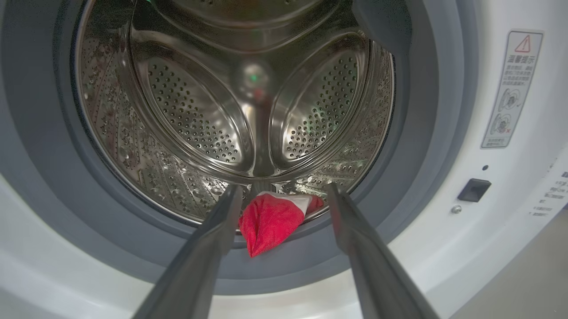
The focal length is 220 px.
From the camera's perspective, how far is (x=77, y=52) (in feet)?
0.50

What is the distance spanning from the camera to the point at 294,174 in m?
0.52

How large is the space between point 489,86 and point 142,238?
0.30m

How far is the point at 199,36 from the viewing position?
1.244 feet

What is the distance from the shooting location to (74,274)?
188 mm

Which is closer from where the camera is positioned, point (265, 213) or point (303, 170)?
point (265, 213)

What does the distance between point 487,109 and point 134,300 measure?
34.8 centimetres

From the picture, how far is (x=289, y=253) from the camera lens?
0.732 feet

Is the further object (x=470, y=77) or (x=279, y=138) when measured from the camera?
(x=279, y=138)

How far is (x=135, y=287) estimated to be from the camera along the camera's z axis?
0.21m

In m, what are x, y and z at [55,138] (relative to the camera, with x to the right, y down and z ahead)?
(-0.168, -0.012, 0.150)

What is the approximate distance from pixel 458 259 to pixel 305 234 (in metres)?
0.15

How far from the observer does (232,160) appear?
513 mm

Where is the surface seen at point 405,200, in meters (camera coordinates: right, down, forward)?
(0.097, 0.037, 0.171)

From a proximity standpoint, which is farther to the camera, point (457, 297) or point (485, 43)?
point (457, 297)

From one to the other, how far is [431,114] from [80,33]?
253 millimetres

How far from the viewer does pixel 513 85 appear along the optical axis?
5.07 inches

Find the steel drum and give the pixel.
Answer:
[195,115]
